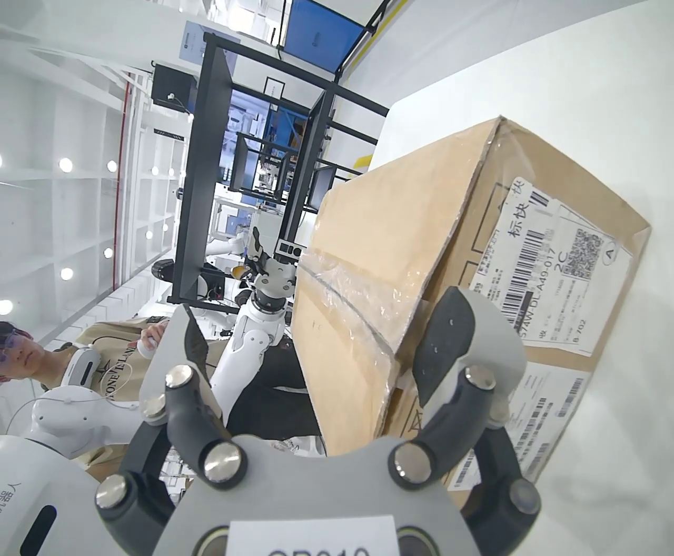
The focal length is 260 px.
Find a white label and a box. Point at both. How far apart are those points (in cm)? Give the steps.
White label: pixel (352, 535), depth ≈ 4.5 cm
Box: pixel (490, 211), depth ≈ 12.7 cm
Gap across the image ≈ 11.3 cm
Depth gap = 12.7 − 4.5 = 8.2 cm
Distance = √(gap across the image² + depth gap²) = √(11.3² + 8.2²) = 14.0 cm
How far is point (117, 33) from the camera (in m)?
2.62
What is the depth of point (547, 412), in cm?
17.1
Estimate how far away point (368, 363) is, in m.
0.16
